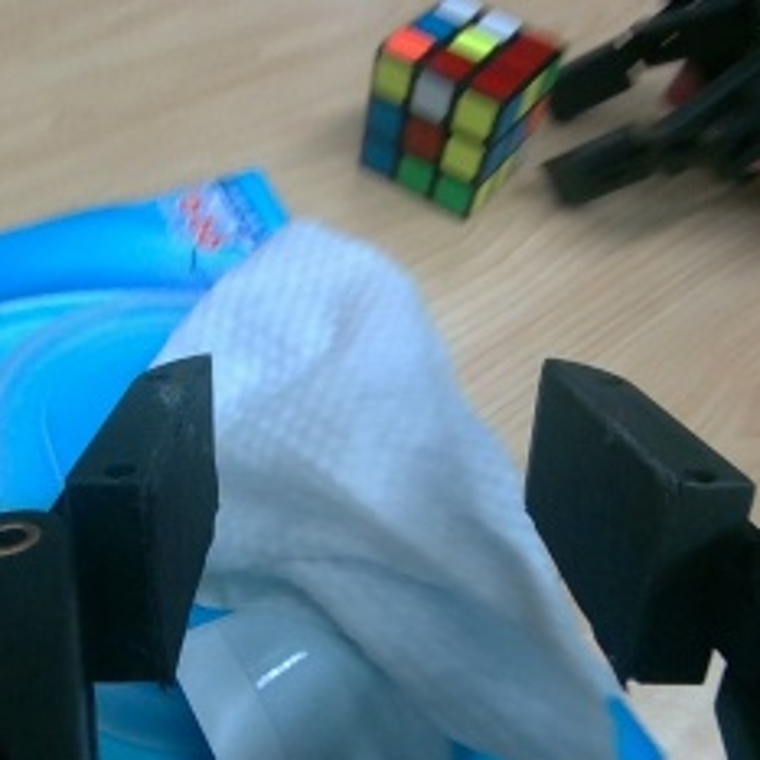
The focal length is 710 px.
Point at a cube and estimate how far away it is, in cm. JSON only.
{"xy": [464, 70], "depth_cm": 26.4}
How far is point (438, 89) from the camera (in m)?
0.266
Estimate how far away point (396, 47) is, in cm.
26.9
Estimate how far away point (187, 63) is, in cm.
34.7
